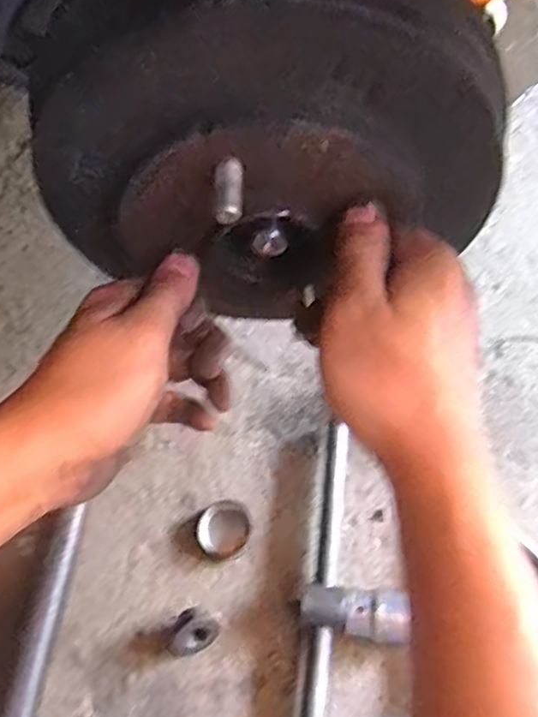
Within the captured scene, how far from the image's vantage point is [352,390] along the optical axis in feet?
0.819

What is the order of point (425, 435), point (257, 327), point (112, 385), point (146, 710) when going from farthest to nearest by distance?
1. point (257, 327)
2. point (146, 710)
3. point (112, 385)
4. point (425, 435)

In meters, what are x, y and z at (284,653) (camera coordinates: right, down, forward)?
(0.014, 0.251, 0.549)

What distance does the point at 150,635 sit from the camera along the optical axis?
22.33 inches

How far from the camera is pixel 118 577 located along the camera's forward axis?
589 mm

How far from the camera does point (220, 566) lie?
59.3cm

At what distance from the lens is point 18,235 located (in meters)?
0.759

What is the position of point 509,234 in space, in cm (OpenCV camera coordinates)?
(27.9, -14.4, 73.9)

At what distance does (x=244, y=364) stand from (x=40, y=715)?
0.360 meters

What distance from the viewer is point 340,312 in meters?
0.255

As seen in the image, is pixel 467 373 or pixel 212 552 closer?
pixel 467 373

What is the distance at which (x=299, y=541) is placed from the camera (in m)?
0.595

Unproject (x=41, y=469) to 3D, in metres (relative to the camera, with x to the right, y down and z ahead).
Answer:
(-0.092, 0.045, 0.261)

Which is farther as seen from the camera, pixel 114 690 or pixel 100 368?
pixel 114 690

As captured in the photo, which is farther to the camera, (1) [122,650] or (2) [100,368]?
(1) [122,650]

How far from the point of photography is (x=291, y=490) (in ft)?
2.028

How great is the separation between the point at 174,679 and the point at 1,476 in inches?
14.67

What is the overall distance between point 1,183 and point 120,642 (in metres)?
0.554

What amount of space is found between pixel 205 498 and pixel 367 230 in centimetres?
40.7

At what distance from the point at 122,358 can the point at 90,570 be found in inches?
15.29

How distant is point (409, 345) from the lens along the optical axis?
246 mm

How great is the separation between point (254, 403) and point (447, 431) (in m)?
0.420

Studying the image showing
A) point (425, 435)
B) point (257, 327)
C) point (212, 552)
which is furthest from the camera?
point (257, 327)
